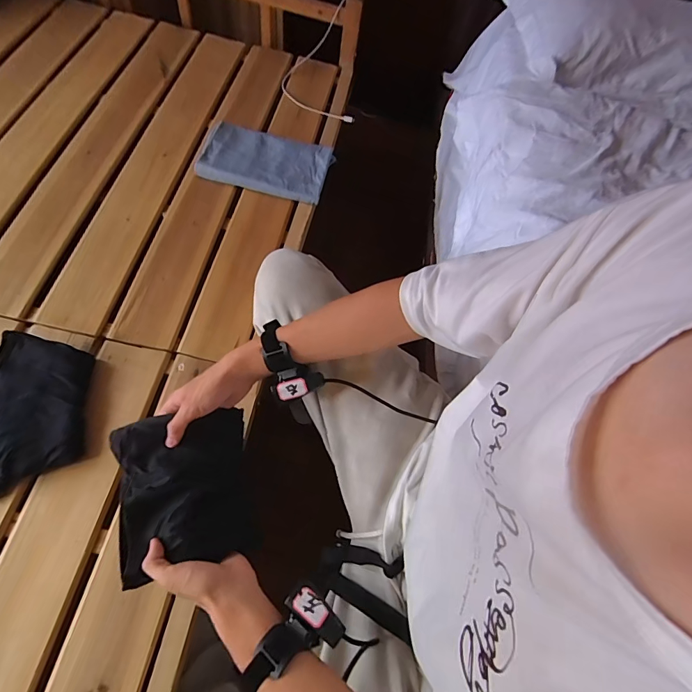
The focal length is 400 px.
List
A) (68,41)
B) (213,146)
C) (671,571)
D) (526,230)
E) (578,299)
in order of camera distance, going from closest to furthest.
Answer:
1. (671,571)
2. (578,299)
3. (526,230)
4. (213,146)
5. (68,41)

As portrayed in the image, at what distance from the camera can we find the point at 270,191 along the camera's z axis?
3.000 feet

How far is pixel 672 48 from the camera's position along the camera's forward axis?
1120 millimetres

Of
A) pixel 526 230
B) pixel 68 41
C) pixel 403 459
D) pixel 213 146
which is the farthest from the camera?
pixel 68 41

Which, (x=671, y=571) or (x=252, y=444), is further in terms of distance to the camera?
(x=252, y=444)

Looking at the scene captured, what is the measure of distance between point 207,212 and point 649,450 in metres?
0.901

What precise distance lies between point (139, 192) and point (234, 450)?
0.654 meters

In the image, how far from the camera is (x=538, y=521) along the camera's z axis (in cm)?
24.1

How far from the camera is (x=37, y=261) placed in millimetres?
801

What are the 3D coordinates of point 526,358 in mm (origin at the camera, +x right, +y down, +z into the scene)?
(144, 10, 316)

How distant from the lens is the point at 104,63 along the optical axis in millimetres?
1142

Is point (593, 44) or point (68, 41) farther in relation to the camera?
point (68, 41)

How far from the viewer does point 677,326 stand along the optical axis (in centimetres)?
20.7

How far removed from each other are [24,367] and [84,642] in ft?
1.422

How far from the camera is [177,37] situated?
121.6 centimetres

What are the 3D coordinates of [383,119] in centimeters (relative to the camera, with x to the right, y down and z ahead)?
(16.3, -99.0, 172.7)

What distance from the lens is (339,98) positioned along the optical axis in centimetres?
122.3

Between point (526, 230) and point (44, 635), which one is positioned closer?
point (44, 635)

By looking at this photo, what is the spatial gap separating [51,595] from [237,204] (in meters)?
0.798

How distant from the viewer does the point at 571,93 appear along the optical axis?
92.9cm

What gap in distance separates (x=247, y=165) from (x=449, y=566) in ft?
2.949

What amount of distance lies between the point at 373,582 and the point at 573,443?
1.431 ft

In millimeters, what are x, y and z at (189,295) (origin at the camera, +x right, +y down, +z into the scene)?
(-318, -103, 805)
